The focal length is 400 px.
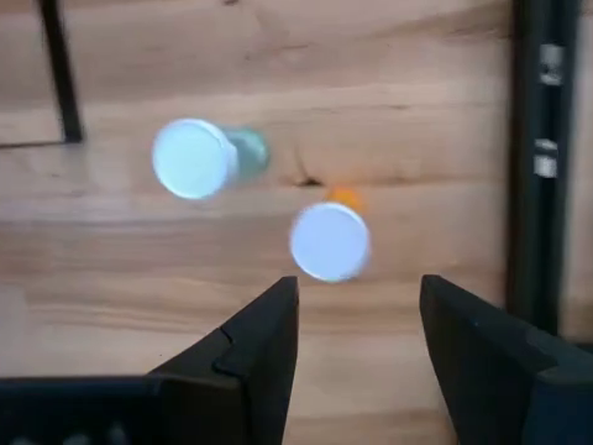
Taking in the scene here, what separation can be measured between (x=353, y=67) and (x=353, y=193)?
58 mm

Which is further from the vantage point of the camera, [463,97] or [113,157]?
[113,157]

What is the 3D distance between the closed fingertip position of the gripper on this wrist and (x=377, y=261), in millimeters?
92

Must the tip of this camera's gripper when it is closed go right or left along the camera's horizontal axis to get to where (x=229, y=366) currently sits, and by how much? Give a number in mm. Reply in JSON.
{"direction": "left", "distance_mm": 29}

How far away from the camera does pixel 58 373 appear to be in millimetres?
247

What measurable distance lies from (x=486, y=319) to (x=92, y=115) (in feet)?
0.675

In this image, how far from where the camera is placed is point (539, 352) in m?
0.062

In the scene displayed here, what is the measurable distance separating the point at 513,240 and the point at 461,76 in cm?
7.7

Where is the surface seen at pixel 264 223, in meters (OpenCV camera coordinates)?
(-0.015, 0.000, 0.204)

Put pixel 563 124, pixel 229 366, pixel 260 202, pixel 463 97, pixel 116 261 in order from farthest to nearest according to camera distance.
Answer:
pixel 116 261, pixel 260 202, pixel 463 97, pixel 563 124, pixel 229 366

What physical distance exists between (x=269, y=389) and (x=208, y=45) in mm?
167

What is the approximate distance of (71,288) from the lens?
232mm

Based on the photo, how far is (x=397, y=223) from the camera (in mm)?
191

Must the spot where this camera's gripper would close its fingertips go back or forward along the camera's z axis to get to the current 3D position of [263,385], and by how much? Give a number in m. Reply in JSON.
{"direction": "back", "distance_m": 0.039}

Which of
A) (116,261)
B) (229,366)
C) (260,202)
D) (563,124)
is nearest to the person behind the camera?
(229,366)

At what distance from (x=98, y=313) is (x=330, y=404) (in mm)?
139

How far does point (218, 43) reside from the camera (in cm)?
18.9

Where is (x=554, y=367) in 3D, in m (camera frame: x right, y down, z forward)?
(0.039, 0.022, 0.057)

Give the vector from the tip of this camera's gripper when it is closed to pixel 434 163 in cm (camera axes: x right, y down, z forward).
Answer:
(4.5, -4.6, 7.4)

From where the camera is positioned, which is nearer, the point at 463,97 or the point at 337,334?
the point at 463,97

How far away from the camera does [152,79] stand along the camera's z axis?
199mm

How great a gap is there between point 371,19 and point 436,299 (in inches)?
5.39

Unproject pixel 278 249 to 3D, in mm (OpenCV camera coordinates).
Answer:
(-8, 13, 205)

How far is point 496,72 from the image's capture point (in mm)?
168

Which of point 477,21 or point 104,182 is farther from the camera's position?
point 104,182

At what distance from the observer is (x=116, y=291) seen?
0.747ft

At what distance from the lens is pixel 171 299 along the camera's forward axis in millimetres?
223
